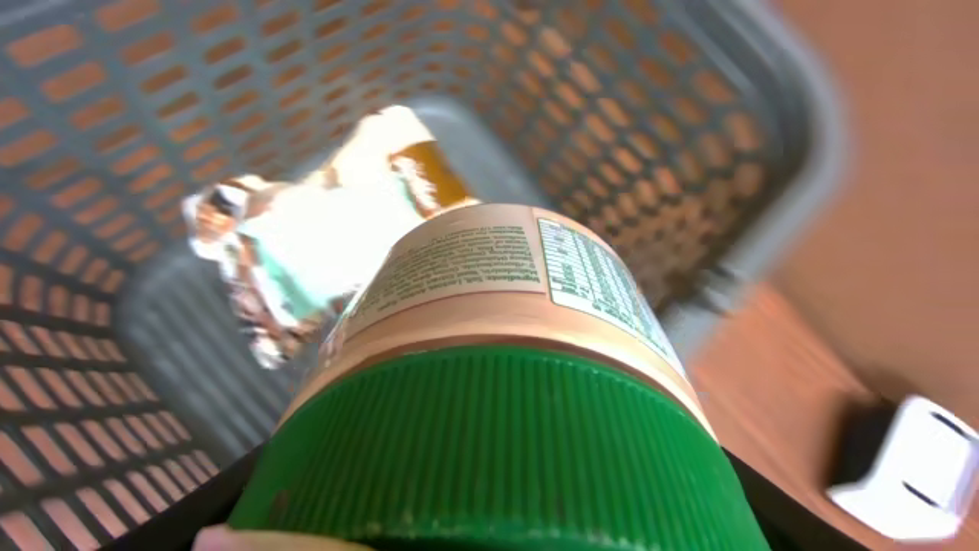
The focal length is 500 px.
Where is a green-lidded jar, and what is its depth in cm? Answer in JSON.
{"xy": [505, 283], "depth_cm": 8.5}
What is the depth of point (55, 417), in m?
0.232
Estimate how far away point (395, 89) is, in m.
0.446
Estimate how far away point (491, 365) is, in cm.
6.7
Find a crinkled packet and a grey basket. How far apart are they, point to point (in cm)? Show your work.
Crinkled packet: pixel (306, 230), depth ≈ 37.0 cm
Grey basket: pixel (643, 92), depth ≈ 35.3 cm
Difference across the image ≈ 26.4 cm
Depth difference = 37.0 − 35.3 = 1.7 cm
Distance = √(difference across the image² + depth difference²) = √(26.4² + 1.7²) = 26.5 cm
